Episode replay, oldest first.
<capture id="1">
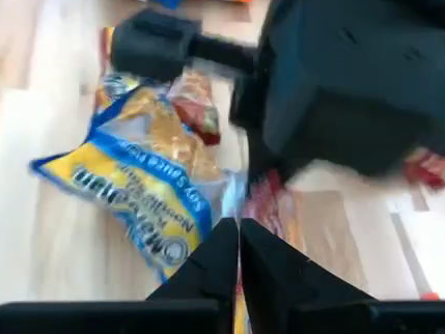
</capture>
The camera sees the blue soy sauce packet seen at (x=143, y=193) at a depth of 23cm.
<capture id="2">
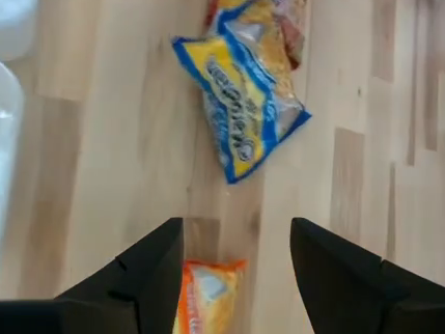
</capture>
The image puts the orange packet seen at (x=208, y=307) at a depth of 26cm.
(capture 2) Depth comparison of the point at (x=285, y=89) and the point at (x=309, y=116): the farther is the point at (x=309, y=116).
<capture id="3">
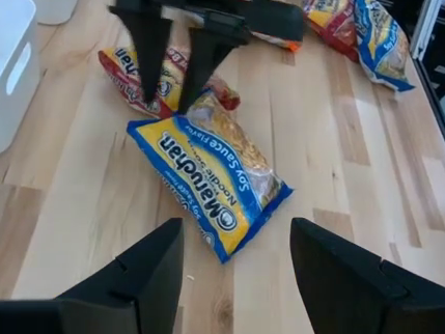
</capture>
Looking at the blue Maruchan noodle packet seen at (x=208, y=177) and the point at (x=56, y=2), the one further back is the point at (x=56, y=2).
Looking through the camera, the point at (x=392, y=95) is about 54cm away.
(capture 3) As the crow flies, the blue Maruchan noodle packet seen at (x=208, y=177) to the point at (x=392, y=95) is 39cm.
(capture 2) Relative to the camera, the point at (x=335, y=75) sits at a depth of 39cm.
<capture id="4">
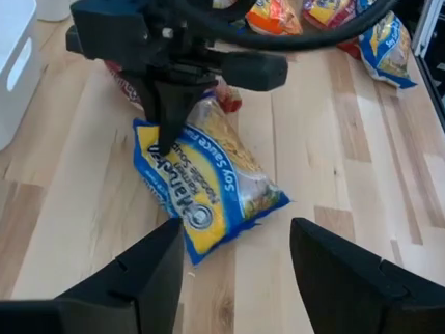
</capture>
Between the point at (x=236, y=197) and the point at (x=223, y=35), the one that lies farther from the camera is the point at (x=236, y=197).
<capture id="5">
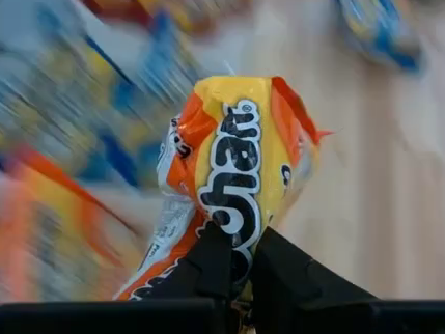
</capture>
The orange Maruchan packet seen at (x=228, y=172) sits 9cm from the camera.
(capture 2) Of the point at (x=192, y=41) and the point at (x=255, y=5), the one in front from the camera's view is the point at (x=192, y=41).
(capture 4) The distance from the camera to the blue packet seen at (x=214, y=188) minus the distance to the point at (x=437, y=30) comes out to -41cm.
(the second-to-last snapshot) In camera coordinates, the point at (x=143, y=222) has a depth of 30cm.
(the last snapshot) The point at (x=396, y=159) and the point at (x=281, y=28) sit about 22cm from each other.
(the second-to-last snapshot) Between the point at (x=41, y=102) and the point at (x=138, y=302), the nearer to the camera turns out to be the point at (x=138, y=302).
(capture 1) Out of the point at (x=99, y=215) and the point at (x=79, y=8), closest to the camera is the point at (x=99, y=215).
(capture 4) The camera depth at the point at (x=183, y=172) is 29cm.
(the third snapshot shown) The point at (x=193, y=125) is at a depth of 30cm.
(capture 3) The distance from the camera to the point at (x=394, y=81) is 52cm.
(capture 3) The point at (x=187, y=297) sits 28cm from the camera.
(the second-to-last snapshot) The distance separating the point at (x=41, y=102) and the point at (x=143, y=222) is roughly 17cm.
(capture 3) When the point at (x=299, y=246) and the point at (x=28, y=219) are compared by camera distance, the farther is the point at (x=28, y=219).
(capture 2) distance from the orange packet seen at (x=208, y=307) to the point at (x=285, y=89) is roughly 20cm
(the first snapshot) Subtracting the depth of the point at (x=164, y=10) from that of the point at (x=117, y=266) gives -15cm.
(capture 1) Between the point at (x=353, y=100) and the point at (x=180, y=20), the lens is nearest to the point at (x=353, y=100).
